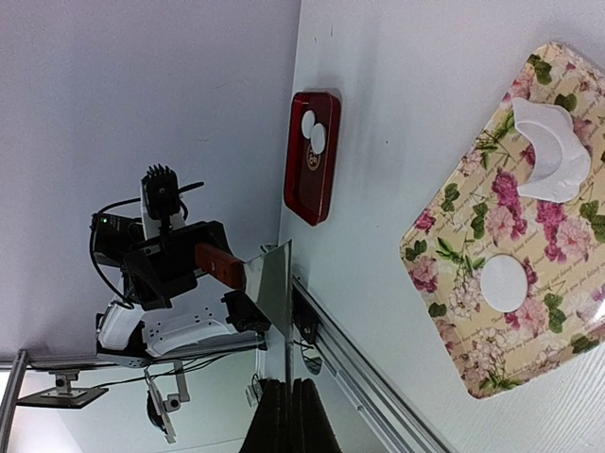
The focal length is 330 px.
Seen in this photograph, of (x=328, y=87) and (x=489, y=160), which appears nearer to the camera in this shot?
(x=489, y=160)

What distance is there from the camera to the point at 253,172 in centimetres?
74.4

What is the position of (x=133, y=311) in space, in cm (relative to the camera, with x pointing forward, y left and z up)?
(46.5, 25.9, -13.6)

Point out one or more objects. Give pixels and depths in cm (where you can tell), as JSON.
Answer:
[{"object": "white dough scrap", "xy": [554, 157], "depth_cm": 20.4}, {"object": "red tray", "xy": [313, 194]}, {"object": "floral board", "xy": [454, 245], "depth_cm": 32.2}]

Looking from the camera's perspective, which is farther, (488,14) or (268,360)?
(268,360)

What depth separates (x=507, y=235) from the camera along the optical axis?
0.851 ft

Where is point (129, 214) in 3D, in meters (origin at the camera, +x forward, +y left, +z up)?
(0.654, 0.367, 0.027)

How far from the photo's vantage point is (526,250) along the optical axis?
9.46 inches

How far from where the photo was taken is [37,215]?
1.846 ft

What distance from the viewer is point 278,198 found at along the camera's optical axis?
0.797 meters

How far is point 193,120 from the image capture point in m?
0.641

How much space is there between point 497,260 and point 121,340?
0.590m

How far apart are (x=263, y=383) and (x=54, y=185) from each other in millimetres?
799

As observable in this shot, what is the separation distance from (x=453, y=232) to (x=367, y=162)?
0.182m

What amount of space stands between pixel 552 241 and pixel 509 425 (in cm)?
19.5

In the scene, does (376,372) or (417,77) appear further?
(376,372)

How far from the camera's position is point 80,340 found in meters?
0.705

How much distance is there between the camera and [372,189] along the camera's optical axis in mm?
455
